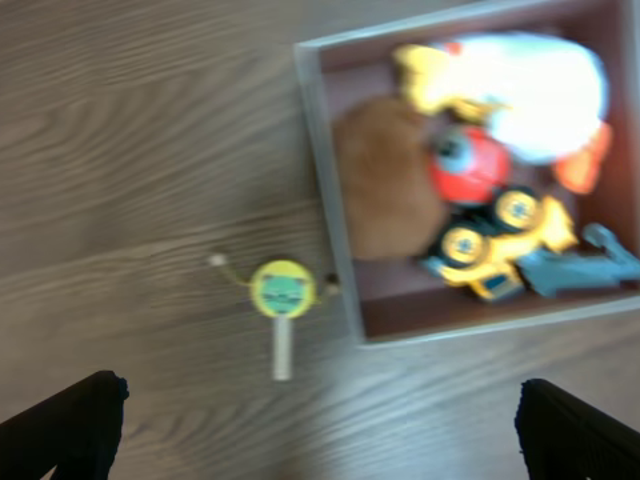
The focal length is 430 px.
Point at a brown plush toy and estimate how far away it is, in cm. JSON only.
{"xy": [396, 211], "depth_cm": 27.5}
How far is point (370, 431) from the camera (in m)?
0.395
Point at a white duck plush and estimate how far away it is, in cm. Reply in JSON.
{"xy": [518, 80], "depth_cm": 27.8}
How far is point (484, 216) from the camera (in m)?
0.298
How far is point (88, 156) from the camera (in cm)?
35.7
